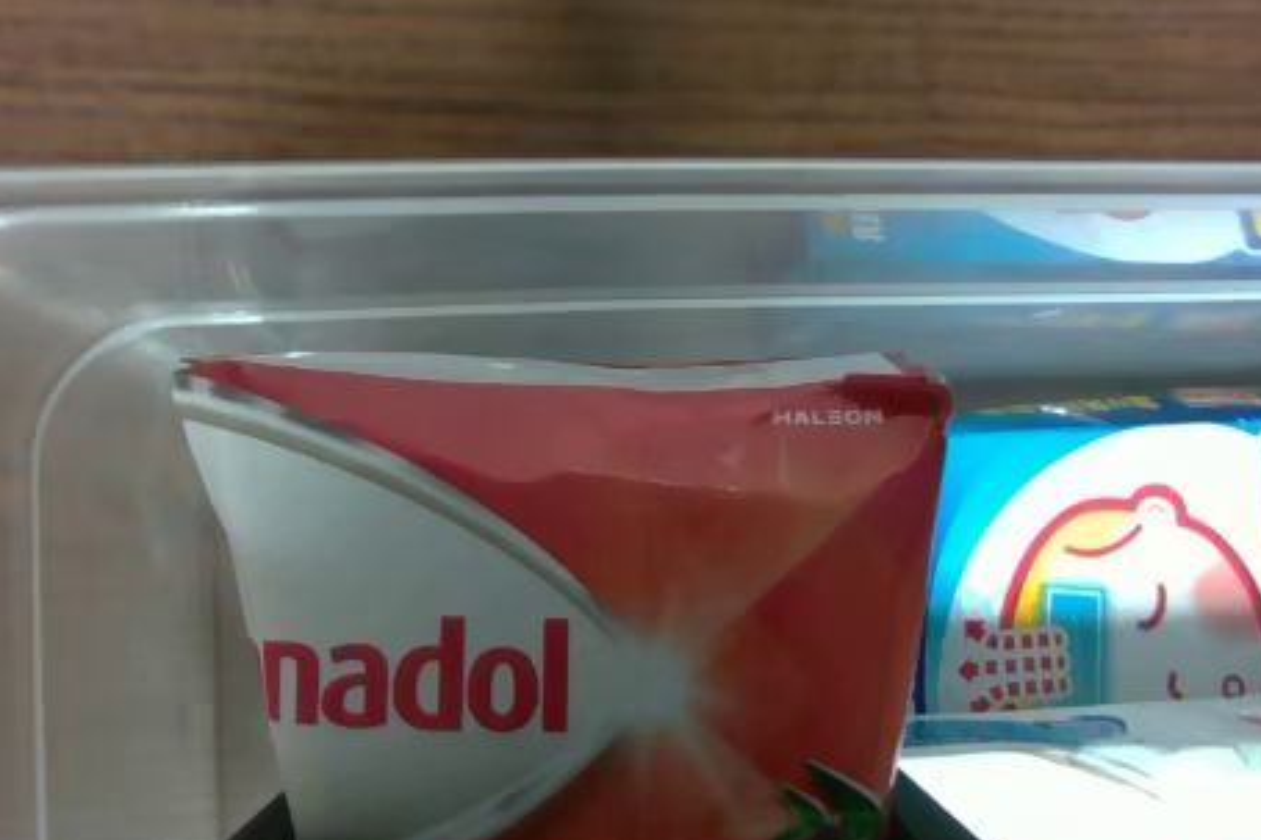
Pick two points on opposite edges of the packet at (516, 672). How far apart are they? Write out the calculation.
True size ≈ 5.2 cm
Edge pixels: (264, 672), (910, 672)
Size in pixels = 910 − 264 = 646 px
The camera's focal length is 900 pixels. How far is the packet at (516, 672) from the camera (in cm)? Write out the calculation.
Depth = focal length × true size / size in pixels = 900 × 5.2 / 646 = 7.2 cm
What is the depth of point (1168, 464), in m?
0.160
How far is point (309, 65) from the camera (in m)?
0.183
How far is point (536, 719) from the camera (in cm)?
7.2
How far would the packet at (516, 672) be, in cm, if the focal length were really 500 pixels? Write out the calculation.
Depth = focal length × true size / size in pixels = 500 × 5.2 / 646 = 4.0 cm
